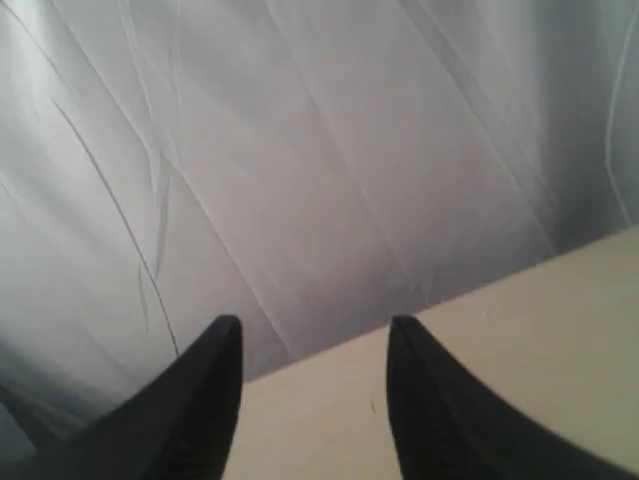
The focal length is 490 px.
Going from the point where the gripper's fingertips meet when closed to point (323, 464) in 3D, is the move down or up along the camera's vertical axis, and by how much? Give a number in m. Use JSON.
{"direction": "down", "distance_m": 0.213}

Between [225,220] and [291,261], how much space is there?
5.08 inches

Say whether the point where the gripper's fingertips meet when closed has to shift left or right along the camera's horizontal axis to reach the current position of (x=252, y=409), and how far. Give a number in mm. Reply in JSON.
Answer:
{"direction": "left", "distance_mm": 89}

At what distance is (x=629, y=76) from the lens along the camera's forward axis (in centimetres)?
71.9

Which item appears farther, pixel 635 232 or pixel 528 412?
pixel 635 232

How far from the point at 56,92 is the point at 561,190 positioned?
2.590 ft

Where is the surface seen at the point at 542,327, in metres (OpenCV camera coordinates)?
(0.246, 0.119, 0.543)

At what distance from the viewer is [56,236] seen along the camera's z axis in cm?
83.8

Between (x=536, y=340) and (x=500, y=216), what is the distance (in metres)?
0.294

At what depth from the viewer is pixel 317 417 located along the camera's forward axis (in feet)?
1.901

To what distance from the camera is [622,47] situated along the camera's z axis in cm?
70.7

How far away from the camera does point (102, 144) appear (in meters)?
0.780

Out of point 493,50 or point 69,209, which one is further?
point 69,209

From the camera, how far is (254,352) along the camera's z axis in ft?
2.920

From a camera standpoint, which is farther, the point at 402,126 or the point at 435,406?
the point at 402,126

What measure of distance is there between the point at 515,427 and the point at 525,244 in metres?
0.780

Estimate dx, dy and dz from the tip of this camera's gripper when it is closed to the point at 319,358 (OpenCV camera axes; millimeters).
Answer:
(3, 173, 605)

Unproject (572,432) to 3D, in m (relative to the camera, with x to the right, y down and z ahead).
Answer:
(0.201, 0.168, 0.392)

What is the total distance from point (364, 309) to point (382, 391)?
0.912ft

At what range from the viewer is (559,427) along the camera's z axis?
0.402m

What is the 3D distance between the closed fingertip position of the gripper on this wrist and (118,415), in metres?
0.054

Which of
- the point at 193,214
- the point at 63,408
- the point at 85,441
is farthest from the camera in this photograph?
the point at 63,408

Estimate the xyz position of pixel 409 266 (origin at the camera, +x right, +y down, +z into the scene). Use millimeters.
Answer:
(152, 78, 812)

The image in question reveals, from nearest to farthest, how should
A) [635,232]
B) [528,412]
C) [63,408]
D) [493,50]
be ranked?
[528,412] → [635,232] → [493,50] → [63,408]

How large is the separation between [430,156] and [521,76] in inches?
6.66

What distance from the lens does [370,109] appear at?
74.0cm

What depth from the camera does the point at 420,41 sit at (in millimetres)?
709
